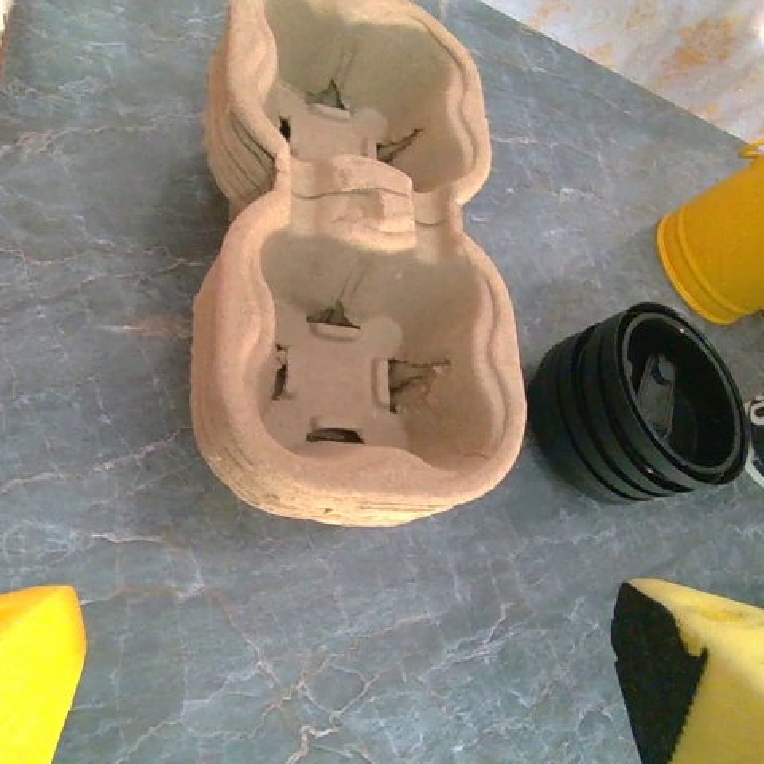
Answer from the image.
Q: Suppose I mirror this picture across its horizontal axis. Would the yellow cup seen at 758,231 then appear on the right or left?
A: Right
Q: Say someone nudges the yellow cup seen at 758,231 straight away from the middle of the picture. Would it slide left or right?
A: Right
